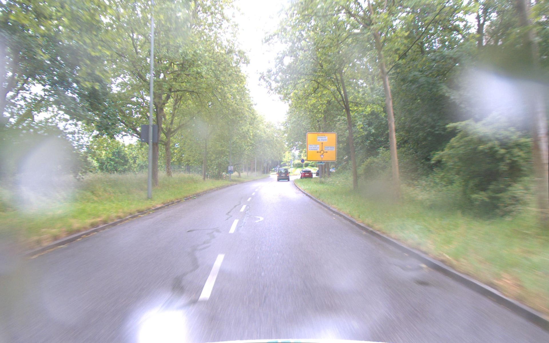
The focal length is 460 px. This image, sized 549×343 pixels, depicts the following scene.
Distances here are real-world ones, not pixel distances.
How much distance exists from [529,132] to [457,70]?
8601 millimetres

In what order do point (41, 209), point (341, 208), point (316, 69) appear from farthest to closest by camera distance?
1. point (316, 69)
2. point (341, 208)
3. point (41, 209)

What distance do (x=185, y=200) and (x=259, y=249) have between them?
15856 millimetres

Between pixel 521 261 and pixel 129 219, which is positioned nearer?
pixel 521 261

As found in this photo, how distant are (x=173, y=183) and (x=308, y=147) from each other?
42.4 feet

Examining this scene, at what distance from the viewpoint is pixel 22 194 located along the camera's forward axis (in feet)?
48.5

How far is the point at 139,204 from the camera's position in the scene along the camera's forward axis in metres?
17.2

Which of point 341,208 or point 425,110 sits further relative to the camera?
point 425,110

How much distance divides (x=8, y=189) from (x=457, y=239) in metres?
14.0

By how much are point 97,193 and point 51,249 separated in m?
12.8

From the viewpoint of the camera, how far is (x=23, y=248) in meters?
8.45

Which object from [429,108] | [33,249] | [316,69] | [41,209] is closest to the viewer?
[33,249]

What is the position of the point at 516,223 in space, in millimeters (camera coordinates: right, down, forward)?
(4969, 1095, 9654)

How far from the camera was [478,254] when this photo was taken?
7.72 meters

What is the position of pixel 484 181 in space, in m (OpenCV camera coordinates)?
(6.56, 0.40, 14.70)

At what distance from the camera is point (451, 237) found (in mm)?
8901

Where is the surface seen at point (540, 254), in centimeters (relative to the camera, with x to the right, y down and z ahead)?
(394, 123, 696)

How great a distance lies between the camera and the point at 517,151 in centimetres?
1165

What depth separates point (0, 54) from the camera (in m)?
19.1

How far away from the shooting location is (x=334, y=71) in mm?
26269

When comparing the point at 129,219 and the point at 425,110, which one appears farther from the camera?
the point at 425,110

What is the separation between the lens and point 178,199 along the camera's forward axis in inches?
923

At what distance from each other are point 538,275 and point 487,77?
1706 cm
